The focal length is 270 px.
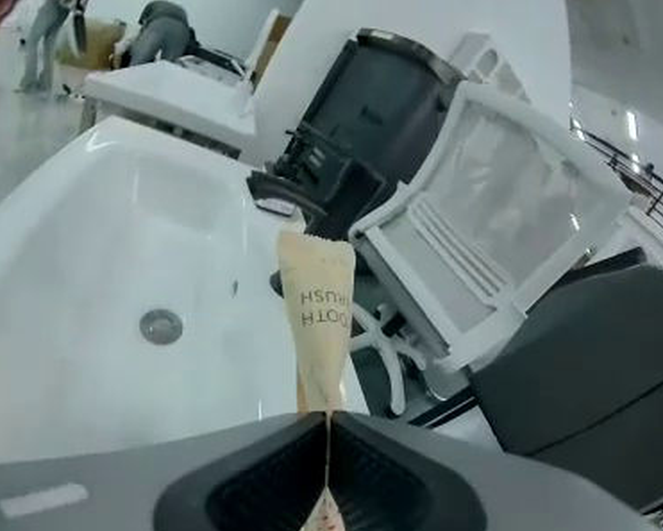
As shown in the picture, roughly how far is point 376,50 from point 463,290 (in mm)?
1018

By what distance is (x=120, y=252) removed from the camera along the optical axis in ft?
1.146

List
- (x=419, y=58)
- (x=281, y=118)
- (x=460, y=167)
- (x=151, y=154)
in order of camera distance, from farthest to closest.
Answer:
(x=281, y=118), (x=419, y=58), (x=460, y=167), (x=151, y=154)

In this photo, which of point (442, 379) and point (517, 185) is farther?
point (442, 379)

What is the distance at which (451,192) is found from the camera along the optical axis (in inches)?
24.46

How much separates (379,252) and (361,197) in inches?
18.06

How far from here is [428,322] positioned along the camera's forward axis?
0.597m

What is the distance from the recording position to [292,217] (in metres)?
0.472

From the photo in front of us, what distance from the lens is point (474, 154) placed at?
21.57 inches

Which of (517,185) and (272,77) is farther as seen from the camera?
(272,77)

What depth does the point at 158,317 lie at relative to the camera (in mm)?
330

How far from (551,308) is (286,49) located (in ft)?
4.424

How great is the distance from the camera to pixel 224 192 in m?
0.457

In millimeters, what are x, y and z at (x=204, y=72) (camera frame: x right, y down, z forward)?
(-670, -1038, 1198)

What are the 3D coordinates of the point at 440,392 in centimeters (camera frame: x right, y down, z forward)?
(46.3, 53.3, 102.7)

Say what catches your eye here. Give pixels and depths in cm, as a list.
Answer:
- tan paper toothbrush packet [317,311]: 12.7 cm

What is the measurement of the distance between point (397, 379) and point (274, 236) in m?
0.725

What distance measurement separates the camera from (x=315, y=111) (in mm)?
1219
